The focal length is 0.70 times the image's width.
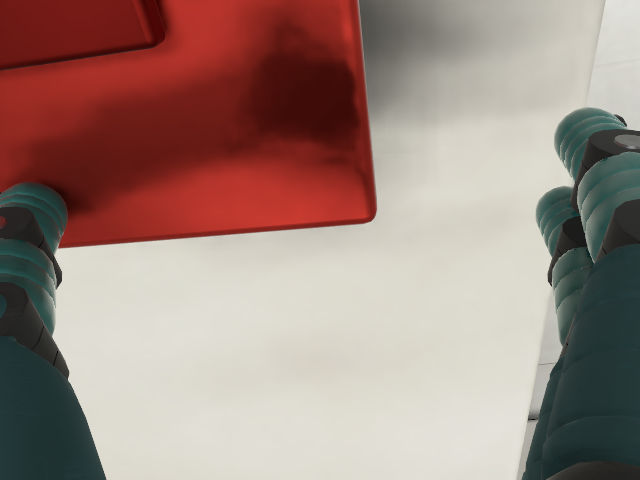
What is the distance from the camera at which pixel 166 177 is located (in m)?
0.123

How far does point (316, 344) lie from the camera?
0.807 feet

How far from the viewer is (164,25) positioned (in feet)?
0.328

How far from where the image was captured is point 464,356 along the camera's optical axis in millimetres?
253

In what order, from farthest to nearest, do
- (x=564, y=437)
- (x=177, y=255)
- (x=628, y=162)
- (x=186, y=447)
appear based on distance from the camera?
(x=186, y=447) → (x=177, y=255) → (x=628, y=162) → (x=564, y=437)

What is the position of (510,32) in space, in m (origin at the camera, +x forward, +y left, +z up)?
(0.158, -0.066, 0.072)

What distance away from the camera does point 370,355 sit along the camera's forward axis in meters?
0.252

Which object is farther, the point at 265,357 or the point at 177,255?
the point at 265,357

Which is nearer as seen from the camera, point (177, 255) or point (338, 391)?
point (177, 255)

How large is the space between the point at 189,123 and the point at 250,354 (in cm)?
16.5

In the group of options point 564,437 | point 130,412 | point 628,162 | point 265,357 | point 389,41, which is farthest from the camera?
point 130,412

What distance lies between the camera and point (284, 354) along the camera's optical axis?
0.820 ft

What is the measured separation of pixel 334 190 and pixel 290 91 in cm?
2.8

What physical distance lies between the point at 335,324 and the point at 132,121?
0.154 meters

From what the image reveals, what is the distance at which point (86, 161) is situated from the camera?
122 millimetres

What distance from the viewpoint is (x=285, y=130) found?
0.112m

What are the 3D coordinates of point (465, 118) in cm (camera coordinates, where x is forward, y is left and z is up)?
(17.5, -5.6, 4.7)

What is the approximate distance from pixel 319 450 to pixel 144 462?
0.120 meters

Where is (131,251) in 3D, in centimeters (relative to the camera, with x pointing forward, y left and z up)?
(20.9, 8.6, -0.5)

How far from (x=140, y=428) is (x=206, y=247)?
0.502ft

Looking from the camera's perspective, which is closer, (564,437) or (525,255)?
(564,437)

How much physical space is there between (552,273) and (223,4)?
9.7 cm

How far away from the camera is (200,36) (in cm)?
10.1
